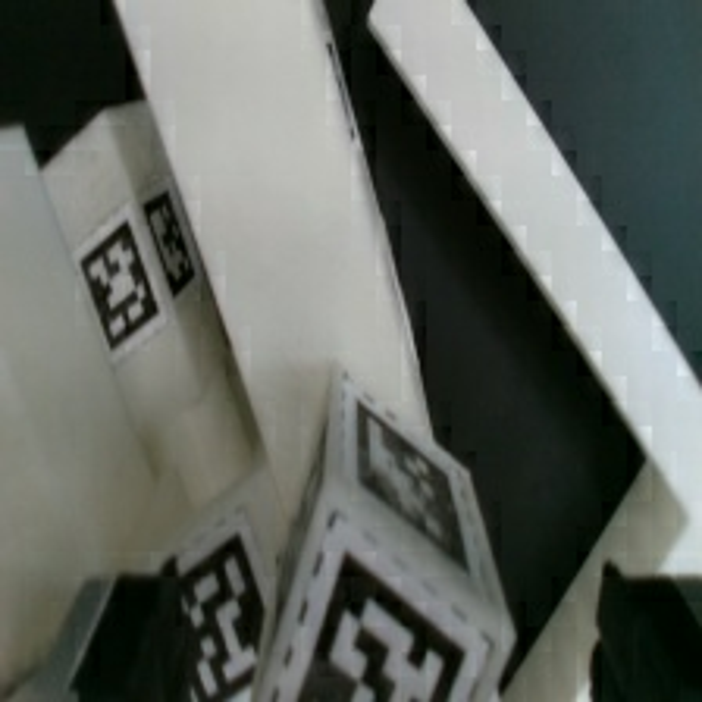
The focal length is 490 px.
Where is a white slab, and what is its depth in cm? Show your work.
Position in the image: (289, 233)
Edges: (204, 255), (370, 199)
Size in pixels = √((370 - 204)² + (255 - 199)²) = 175 px
Physical size ≈ 3.3 cm
Distance from the camera = focal length × physical size / size in pixels = 490 × 3.3 / 175 = 9.2 cm
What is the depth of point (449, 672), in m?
0.075
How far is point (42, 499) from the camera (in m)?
0.105
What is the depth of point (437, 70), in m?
0.154
